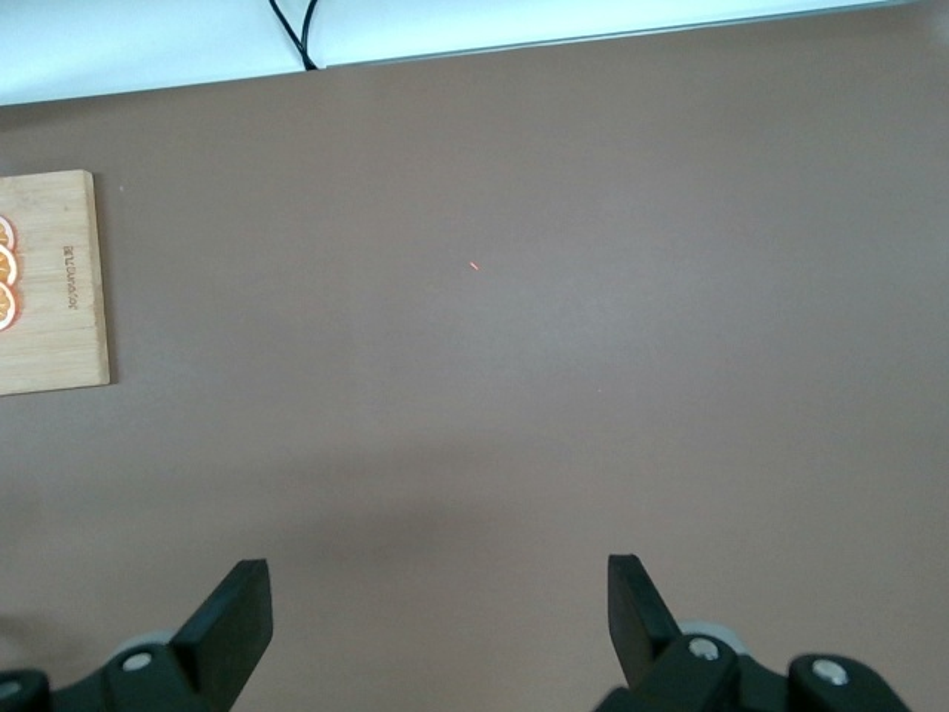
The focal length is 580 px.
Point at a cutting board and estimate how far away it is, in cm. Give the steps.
Pixel: (54, 349)
Opposite edges: (37, 175), (55, 389)
Apparent span = sqrt((55 - 37)^2 + (389 - 175)^2) = 215 px
Actual span: about 23.8 cm
Distance = focal length * actual span / apparent span = 580 * 23.8 / 215 = 64.2 cm
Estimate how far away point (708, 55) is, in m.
0.63
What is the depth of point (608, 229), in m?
0.63
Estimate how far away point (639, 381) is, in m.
0.63
